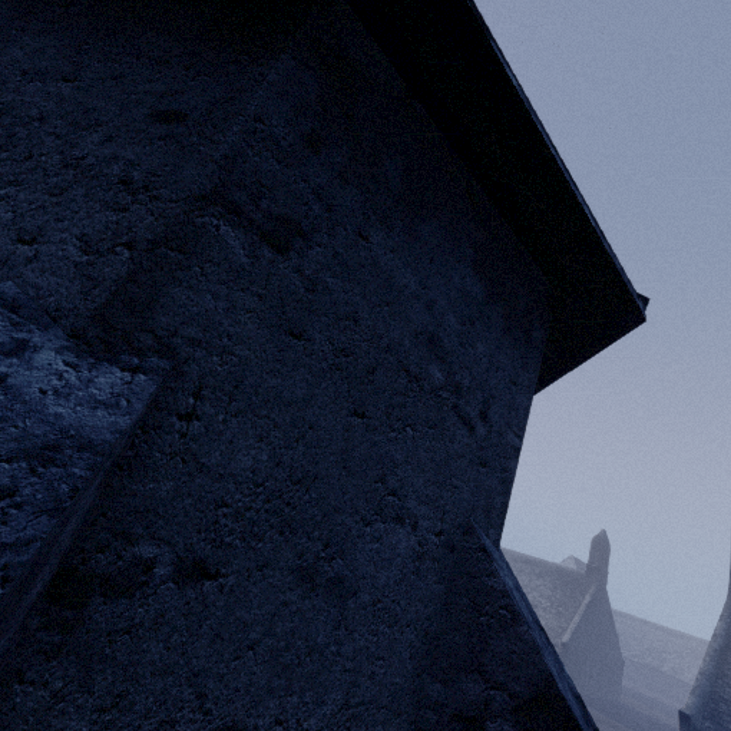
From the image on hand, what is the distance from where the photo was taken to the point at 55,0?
8.22 feet

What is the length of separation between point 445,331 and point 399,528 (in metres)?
1.25

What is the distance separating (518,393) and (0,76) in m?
3.70

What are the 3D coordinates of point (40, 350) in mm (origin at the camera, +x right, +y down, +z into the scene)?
(-1069, -54, 1557)

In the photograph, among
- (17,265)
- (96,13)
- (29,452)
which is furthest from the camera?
(96,13)

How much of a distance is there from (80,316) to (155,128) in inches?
37.8

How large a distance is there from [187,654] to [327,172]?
225 cm

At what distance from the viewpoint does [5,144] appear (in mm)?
2082

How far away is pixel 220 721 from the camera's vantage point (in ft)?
6.47

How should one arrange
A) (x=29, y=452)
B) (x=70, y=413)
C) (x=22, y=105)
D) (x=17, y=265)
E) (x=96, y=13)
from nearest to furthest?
(x=29, y=452) < (x=70, y=413) < (x=17, y=265) < (x=22, y=105) < (x=96, y=13)

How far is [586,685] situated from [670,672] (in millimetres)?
40506

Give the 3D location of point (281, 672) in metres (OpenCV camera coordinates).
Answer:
(-0.37, 1.38, 2.16)

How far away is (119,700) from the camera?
5.66 feet

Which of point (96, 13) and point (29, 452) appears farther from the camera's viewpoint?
point (96, 13)

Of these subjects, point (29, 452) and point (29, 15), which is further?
point (29, 15)

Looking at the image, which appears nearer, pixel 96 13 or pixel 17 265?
pixel 17 265

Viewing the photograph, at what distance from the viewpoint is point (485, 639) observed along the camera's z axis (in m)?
2.78

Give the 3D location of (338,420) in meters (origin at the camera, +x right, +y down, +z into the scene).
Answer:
(-0.13, 0.28, 2.40)

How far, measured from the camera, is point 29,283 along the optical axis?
177 centimetres

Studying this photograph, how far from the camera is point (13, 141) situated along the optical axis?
2.09 metres

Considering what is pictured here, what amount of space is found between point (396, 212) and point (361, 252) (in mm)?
406

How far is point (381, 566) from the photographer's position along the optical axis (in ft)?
8.51

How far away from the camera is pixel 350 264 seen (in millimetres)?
2463
